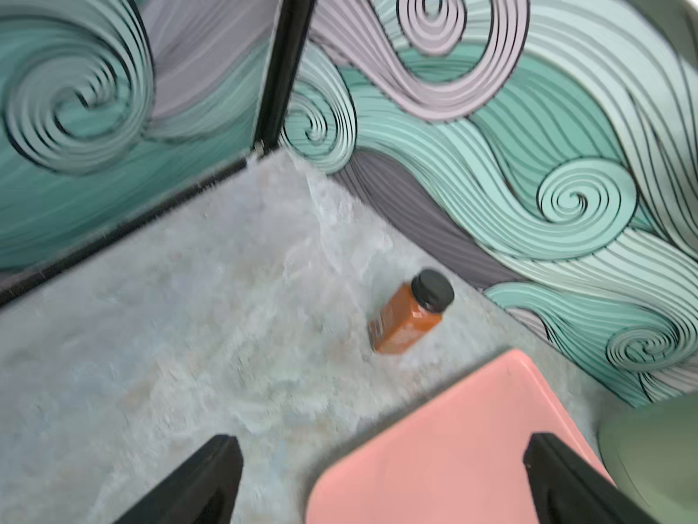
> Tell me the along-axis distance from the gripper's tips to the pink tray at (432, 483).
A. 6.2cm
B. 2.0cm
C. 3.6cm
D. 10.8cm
D.
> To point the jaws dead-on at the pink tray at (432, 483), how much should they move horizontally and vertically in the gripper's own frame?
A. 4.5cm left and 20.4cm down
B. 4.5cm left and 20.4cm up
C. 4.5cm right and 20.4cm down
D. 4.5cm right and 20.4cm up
C.
